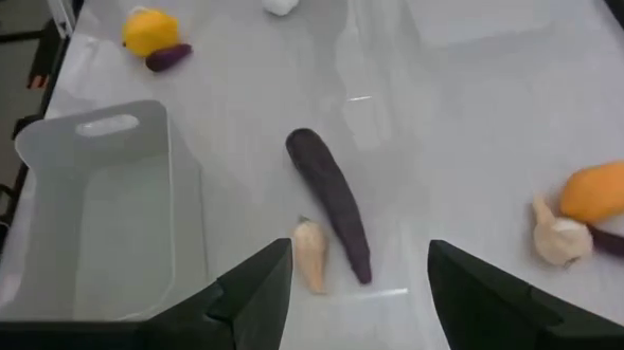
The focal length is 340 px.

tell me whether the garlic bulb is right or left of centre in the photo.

right

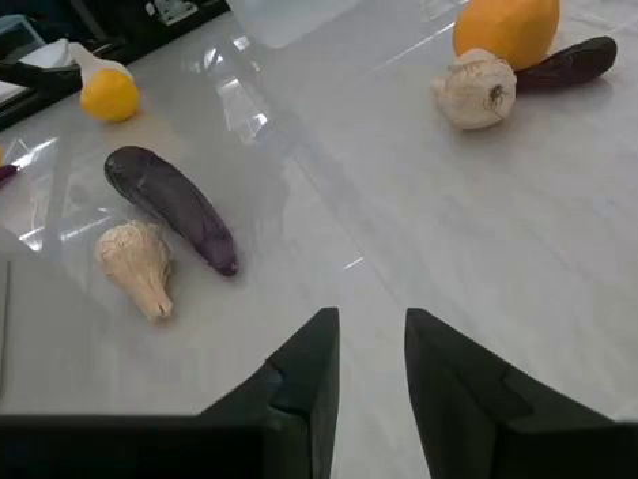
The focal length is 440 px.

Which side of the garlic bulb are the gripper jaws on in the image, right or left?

right

